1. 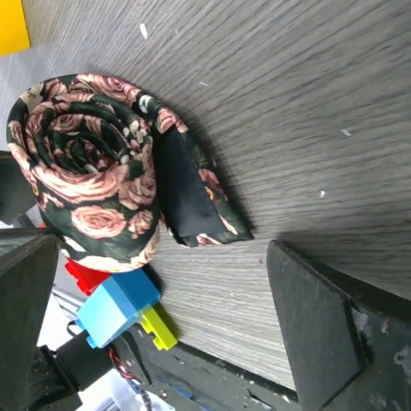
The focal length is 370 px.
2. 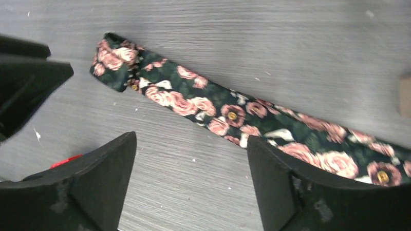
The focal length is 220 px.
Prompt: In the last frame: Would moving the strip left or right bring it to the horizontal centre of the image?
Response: left

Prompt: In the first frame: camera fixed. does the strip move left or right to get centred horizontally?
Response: right

